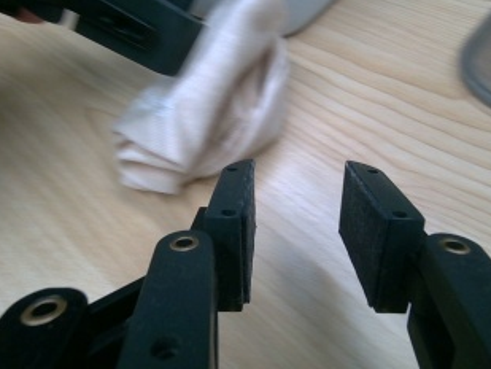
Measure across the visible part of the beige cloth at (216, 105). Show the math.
True span ≈ 8.8 cm
Edges: (145, 189), (282, 30)
Span in the image = √((282 − 145)² + (189 − 30)²) = 210 px
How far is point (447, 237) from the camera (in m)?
0.070
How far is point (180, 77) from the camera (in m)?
0.132
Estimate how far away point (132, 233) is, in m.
0.136
